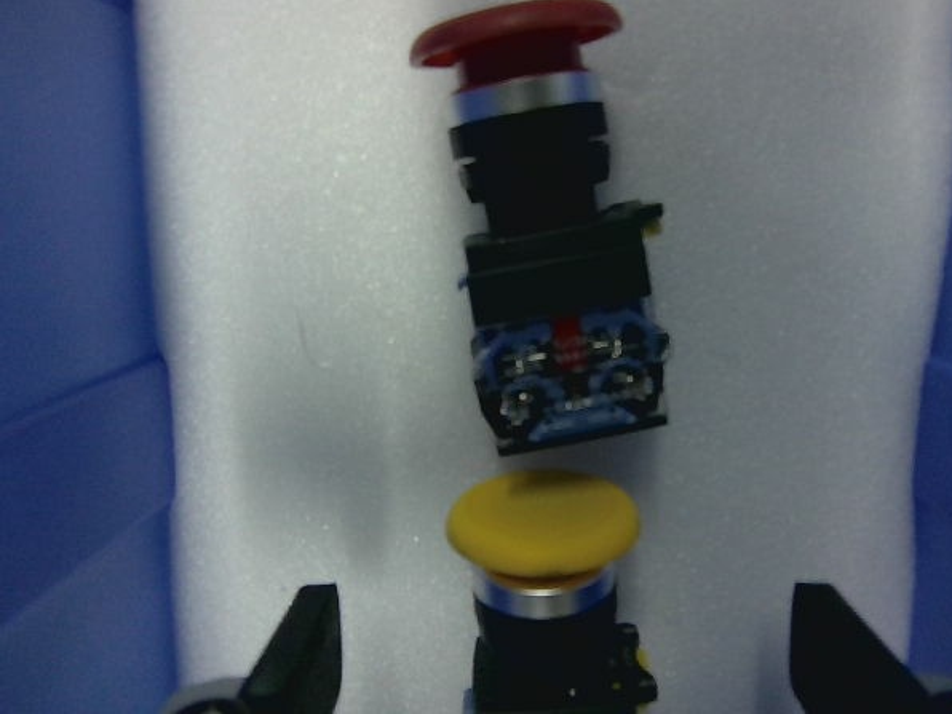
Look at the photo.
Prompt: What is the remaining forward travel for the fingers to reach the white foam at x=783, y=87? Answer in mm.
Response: 10 millimeters

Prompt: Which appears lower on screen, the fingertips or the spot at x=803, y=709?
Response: the spot at x=803, y=709

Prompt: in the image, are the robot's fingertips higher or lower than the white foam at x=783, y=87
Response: lower

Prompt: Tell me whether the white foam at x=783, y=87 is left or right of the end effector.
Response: right

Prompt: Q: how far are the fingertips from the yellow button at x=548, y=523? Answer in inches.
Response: 1.0 inches

